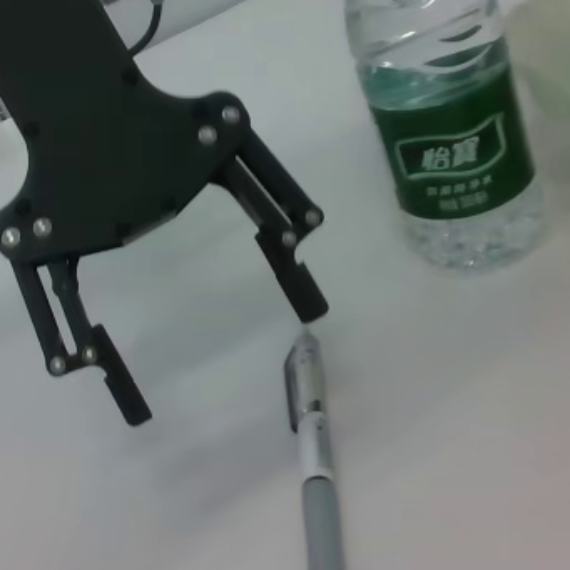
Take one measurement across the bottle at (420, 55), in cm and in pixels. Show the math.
Physical size ≈ 5.7 cm
Edge pixels: (357, 73), (502, 33)
Size in pixels = sqrt((502 - 357)^2 + (73 - 33)^2) = 150 px
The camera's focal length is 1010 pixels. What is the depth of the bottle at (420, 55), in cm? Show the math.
Depth = focal length * physical size / size in pixels = 1010 * 5.7 / 150 = 38.4 cm
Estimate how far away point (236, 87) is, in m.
0.723
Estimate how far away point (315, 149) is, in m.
0.592
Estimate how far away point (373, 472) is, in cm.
35.5
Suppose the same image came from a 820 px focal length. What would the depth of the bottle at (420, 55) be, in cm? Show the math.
Depth = focal length * physical size / size in pixels = 820 * 5.7 / 150 = 31.2 cm
